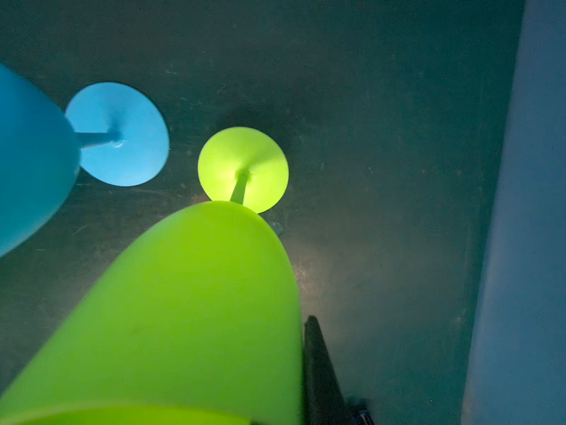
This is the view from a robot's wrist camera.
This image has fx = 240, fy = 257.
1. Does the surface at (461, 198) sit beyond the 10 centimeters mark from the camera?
Yes
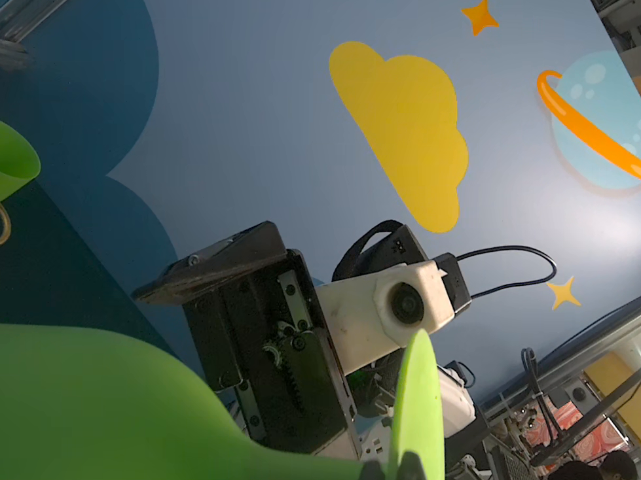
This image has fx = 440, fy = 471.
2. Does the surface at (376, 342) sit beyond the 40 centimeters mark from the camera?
No
